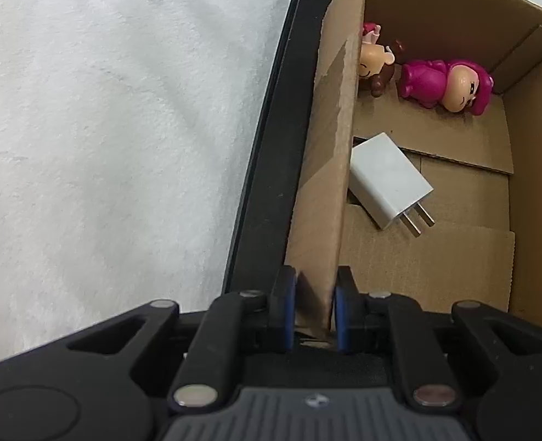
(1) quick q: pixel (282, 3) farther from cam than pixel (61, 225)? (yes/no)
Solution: Yes.
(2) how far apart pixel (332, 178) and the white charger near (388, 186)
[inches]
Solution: Approximately 2.9 inches.
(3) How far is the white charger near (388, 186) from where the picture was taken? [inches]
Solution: The camera is 8.1 inches from the white charger near (388, 186).
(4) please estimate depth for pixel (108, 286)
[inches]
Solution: 8.0 inches or so.
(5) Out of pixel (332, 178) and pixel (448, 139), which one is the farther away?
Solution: That would be pixel (448, 139).
